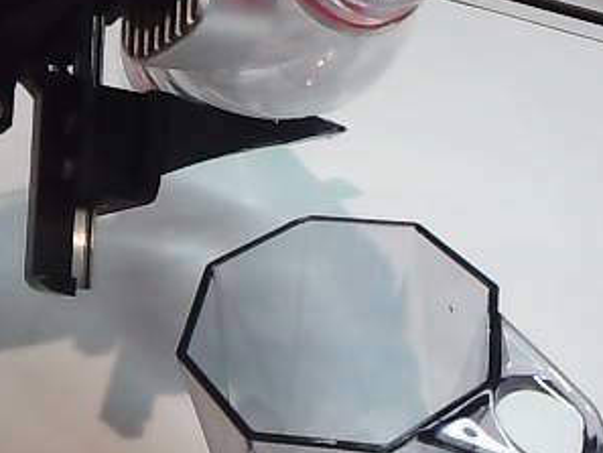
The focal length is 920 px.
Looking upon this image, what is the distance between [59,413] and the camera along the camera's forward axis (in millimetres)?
333

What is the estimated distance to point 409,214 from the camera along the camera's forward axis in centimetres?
40.6

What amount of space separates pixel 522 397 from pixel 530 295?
0.05 m

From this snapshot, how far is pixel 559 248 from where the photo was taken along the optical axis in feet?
1.26

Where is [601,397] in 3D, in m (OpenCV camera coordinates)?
(0.107, 0.061, 0.326)

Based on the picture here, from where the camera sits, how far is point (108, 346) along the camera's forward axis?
356 mm

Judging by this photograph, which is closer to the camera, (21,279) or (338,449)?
(338,449)

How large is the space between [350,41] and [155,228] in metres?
0.22

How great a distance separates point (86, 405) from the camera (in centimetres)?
33.5

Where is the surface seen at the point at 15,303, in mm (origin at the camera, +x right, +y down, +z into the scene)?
(-116, 32, 376)

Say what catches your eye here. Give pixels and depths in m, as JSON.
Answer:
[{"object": "mug", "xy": [346, 401], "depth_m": 0.290}]

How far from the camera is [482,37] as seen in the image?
51.2cm

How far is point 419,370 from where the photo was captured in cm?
27.5

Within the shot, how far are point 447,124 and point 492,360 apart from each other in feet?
0.84

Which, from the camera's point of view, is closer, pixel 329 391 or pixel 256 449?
pixel 256 449

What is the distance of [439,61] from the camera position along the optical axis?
497mm

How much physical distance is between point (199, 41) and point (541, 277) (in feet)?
0.73

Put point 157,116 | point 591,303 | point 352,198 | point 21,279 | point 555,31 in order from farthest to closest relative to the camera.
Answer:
point 555,31 → point 352,198 → point 21,279 → point 591,303 → point 157,116
